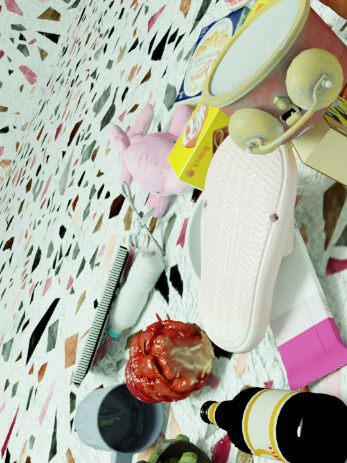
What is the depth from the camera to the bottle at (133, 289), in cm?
88.0
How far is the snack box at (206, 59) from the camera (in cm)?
91.9
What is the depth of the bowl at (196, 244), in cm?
65.9
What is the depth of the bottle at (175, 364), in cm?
68.4
